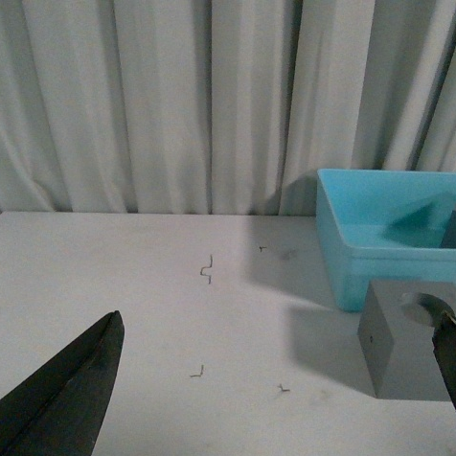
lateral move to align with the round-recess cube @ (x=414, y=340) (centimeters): 14.7 right
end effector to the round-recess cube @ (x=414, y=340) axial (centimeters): 16.4
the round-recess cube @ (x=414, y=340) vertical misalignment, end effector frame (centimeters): 17.6 down
